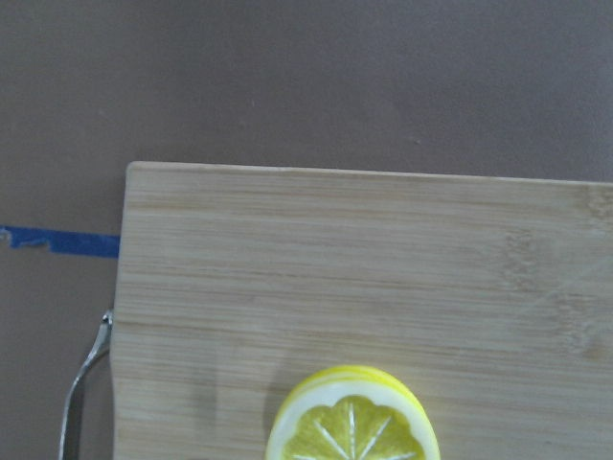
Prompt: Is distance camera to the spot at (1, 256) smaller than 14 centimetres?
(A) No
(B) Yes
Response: A

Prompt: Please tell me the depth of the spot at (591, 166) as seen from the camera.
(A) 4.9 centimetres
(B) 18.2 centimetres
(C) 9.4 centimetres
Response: B

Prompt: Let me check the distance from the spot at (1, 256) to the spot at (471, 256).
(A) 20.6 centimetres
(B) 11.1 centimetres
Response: A

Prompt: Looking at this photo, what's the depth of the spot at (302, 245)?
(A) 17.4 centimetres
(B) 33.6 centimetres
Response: A

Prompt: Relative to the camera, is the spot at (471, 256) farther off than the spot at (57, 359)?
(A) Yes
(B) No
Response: B

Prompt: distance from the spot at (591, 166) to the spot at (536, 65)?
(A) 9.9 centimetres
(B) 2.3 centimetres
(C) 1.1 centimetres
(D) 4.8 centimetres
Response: D

